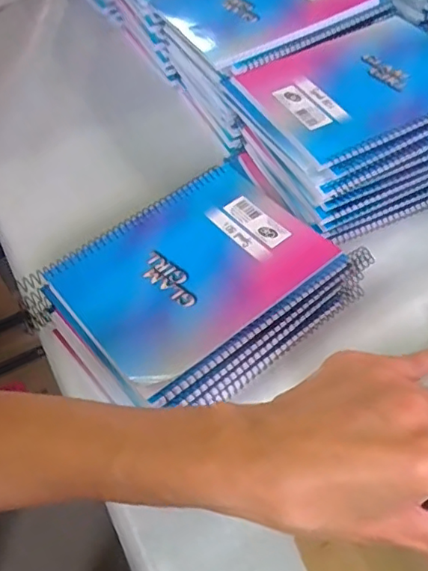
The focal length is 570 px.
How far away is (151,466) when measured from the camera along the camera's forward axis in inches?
10.20

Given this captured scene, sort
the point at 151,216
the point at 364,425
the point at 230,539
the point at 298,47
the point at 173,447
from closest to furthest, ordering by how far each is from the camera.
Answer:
the point at 364,425, the point at 173,447, the point at 230,539, the point at 151,216, the point at 298,47

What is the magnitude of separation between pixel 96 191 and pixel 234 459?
1.598 ft

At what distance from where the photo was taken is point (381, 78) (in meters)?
0.530

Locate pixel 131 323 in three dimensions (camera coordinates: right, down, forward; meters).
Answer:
(-0.064, 0.029, 0.440)

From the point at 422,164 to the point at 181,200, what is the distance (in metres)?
0.224

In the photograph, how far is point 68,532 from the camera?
1244 millimetres

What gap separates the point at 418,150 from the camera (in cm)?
50.7

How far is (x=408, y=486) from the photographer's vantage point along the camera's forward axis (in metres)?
0.223

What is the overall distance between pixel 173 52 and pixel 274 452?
57.1cm

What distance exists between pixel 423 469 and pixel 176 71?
607mm

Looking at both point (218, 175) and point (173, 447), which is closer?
point (173, 447)

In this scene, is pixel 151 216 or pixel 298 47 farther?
pixel 298 47

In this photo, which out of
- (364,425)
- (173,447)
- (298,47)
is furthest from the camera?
(298,47)

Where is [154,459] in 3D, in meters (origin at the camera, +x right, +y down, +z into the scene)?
(-0.027, 0.079, 0.261)

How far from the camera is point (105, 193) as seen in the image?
0.674 meters

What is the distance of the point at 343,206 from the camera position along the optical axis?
0.513 meters

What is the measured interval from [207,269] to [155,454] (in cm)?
22.5

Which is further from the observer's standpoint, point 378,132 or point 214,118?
point 214,118

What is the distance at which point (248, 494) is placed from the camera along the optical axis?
23.8 centimetres

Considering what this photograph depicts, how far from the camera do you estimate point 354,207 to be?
519 millimetres

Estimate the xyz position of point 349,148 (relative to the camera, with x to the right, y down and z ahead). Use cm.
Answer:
(11.4, -11.5, 47.8)

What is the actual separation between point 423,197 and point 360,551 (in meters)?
0.333
